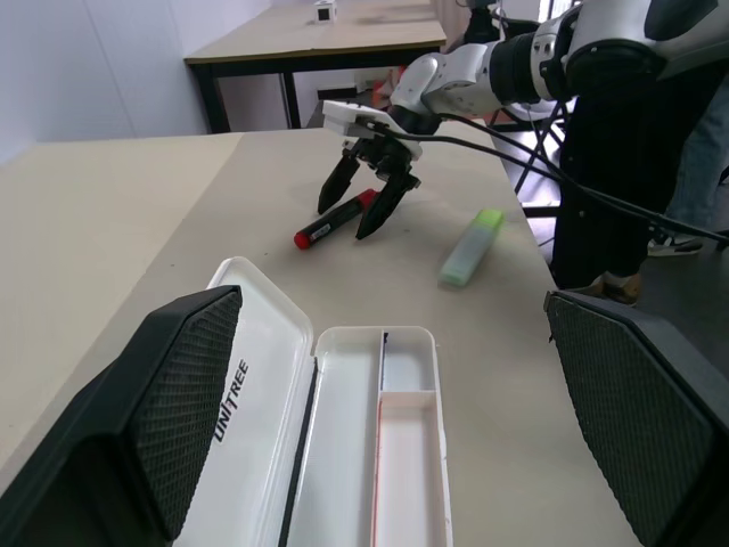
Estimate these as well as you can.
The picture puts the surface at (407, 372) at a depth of 310 millimeters.
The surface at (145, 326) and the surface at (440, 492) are 217 millimeters apart.
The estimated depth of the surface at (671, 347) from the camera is 68 millimeters.
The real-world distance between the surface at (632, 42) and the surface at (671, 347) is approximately 312 millimeters.
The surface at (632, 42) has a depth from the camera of 296 millimeters.
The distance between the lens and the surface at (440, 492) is 243 millimeters.
